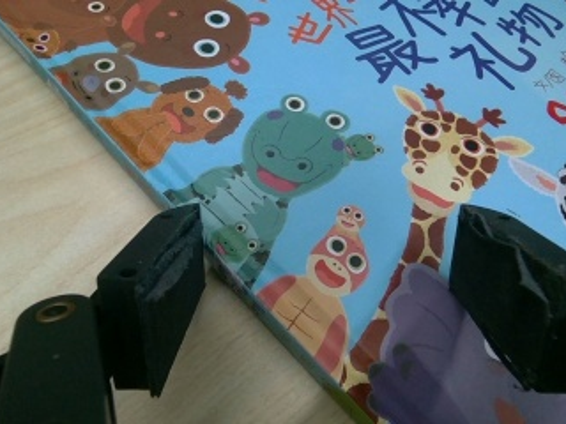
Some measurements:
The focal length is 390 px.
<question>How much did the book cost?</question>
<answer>Can't tell from the photo.</answer>
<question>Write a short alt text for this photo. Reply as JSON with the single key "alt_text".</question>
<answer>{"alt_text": "A gripper's two black fingers in front of a colourful picture book with cartoon animals on its cover, lying on a pale wood surface."}</answer>
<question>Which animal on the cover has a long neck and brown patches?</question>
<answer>A giraffe.</answer>
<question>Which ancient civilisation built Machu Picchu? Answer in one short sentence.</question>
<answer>Machu Picchu was built by the Inca.</answer>
<question>Of pixel (536, 198) and pixel (184, 299), which one is farther from the camera?</question>
<answer>pixel (536, 198)</answer>
